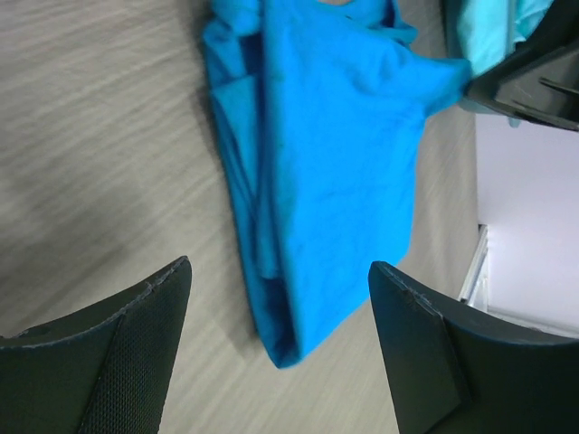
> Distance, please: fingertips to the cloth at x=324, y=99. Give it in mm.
~104 mm
